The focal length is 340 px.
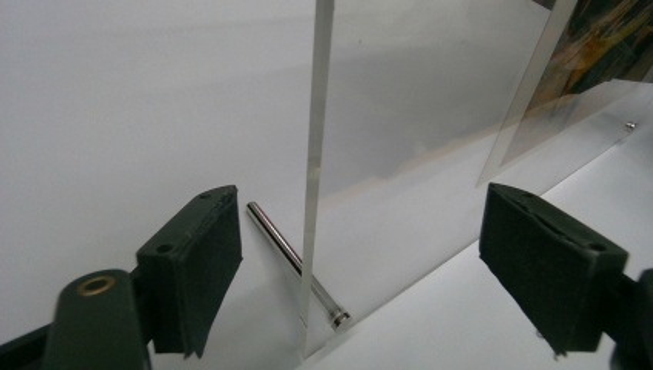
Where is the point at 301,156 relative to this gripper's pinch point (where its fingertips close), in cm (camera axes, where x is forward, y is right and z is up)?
(7.5, -2.4, 2.4)

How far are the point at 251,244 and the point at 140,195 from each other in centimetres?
5.6

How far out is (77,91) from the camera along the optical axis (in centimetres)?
18.3

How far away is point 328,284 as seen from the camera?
0.103 metres

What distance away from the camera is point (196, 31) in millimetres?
247

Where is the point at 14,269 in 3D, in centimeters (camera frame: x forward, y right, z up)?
(12.1, -11.4, -3.0)

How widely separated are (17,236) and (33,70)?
0.369ft

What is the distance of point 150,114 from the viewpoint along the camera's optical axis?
7.24 inches

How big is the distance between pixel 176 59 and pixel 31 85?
0.258 ft

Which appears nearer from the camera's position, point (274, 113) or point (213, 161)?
point (213, 161)

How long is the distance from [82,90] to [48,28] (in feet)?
0.228

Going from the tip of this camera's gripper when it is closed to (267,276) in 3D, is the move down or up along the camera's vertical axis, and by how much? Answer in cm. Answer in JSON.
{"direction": "down", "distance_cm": 3.1}

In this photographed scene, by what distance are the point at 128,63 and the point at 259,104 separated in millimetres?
86

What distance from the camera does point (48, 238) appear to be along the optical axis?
0.130m

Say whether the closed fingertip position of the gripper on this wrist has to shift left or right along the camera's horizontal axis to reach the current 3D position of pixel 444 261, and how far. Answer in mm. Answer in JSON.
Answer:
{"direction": "right", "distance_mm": 48}

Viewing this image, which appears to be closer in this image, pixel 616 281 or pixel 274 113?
pixel 616 281

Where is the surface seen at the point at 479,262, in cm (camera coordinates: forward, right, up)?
(16.6, 7.6, -3.9)

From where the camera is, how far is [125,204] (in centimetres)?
14.6

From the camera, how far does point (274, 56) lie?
0.249 metres

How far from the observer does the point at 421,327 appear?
0.455 feet

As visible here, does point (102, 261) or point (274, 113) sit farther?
point (274, 113)

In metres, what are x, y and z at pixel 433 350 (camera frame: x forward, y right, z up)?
(0.134, 0.043, -0.066)

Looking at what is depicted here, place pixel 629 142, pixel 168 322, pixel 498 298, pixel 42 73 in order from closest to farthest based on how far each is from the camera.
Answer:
1. pixel 168 322
2. pixel 498 298
3. pixel 42 73
4. pixel 629 142

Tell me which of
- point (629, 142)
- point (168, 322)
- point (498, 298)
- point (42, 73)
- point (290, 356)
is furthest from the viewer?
point (629, 142)

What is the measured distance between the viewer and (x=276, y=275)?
141mm

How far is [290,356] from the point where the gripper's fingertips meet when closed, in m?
0.060

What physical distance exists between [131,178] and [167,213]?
27mm
